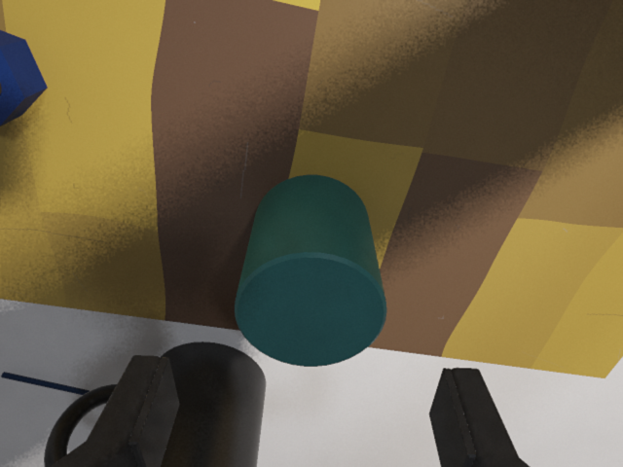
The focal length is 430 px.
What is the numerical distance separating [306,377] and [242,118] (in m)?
0.172

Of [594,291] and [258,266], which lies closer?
[258,266]

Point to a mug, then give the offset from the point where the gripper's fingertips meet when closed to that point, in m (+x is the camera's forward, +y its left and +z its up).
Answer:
(204, 412), offset (0.090, 0.053, -0.045)

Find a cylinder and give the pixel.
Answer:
(311, 275)

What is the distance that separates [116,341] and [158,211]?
0.332 feet

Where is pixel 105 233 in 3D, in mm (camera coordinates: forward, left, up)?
(217, 104, 0)

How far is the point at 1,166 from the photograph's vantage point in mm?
198

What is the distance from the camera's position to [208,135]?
0.190m

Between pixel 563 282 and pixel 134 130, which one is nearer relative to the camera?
pixel 134 130

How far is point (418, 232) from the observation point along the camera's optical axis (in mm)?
215

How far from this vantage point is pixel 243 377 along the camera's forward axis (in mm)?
253

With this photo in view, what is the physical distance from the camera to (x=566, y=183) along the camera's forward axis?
20.1 centimetres

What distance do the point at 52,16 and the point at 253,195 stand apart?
0.105m

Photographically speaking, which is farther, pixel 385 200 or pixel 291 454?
pixel 291 454

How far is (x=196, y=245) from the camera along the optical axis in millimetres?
221

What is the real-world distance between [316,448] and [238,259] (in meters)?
0.178

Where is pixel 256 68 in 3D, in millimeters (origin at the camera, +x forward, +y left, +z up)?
(175, 22, 67)

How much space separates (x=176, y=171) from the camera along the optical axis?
0.199m

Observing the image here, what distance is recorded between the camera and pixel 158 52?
172 millimetres
